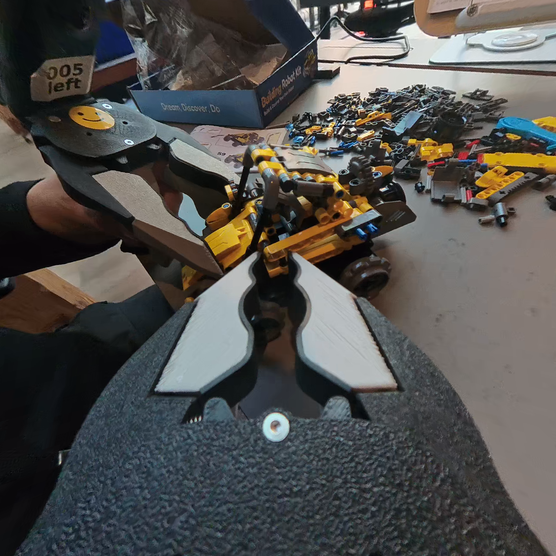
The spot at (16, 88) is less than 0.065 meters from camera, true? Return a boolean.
false
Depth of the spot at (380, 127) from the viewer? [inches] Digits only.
13
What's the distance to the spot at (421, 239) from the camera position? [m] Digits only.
0.20
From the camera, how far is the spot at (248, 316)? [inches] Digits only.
4
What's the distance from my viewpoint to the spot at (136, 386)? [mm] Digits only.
64
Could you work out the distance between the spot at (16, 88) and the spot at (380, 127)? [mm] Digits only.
366
